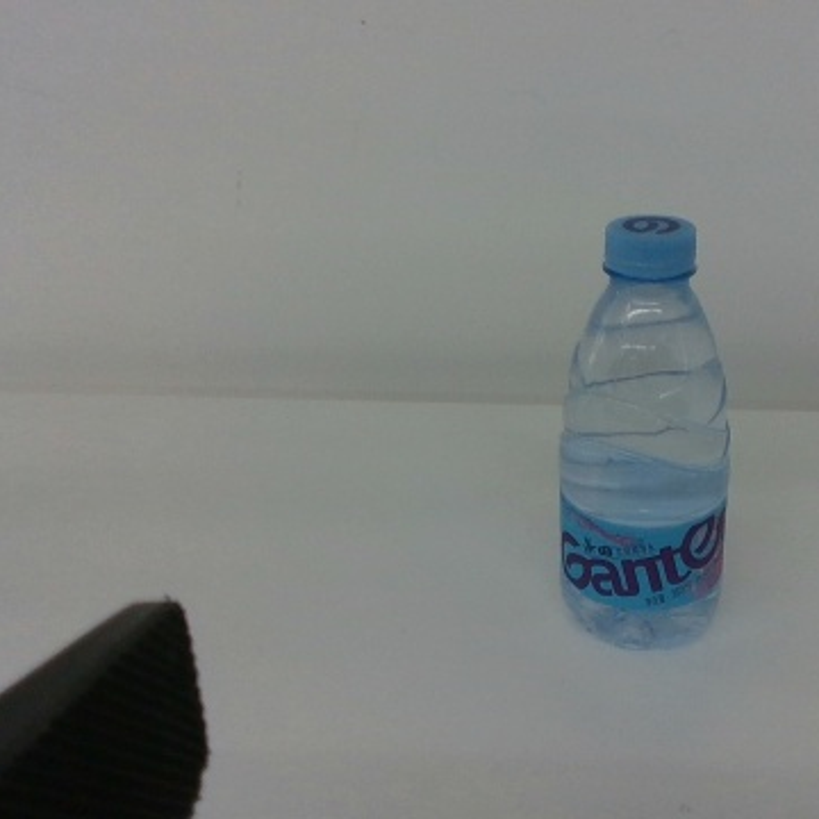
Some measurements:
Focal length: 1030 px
The estimated width of the bottle is 5.9 centimetres.
From one end to the other, the bottle is roughly 16.1 centimetres.
From where the picture was taken, the bottle is about 34.8 centimetres away.
